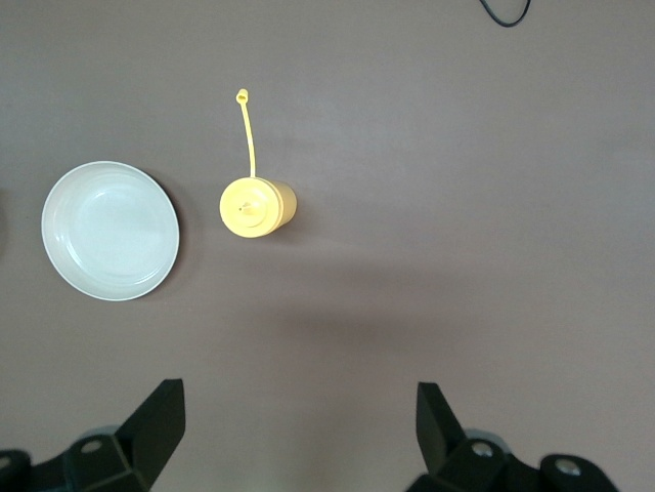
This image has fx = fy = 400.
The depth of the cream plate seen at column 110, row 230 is 22.6 in.
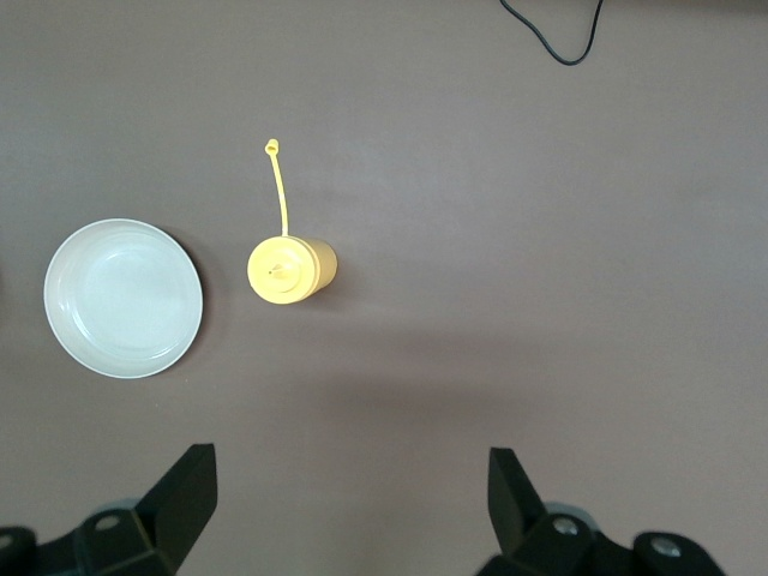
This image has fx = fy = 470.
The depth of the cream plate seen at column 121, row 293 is 23.1 in.
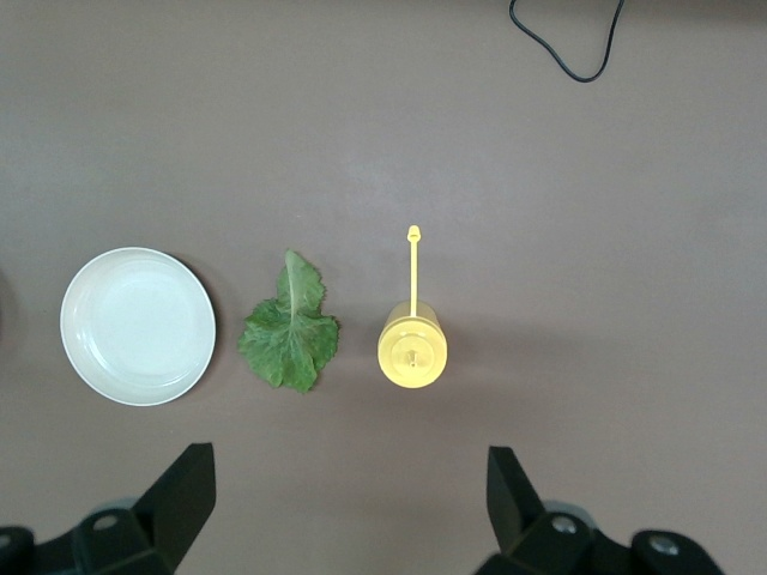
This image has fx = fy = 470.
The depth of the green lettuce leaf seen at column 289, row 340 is 22.3 in.
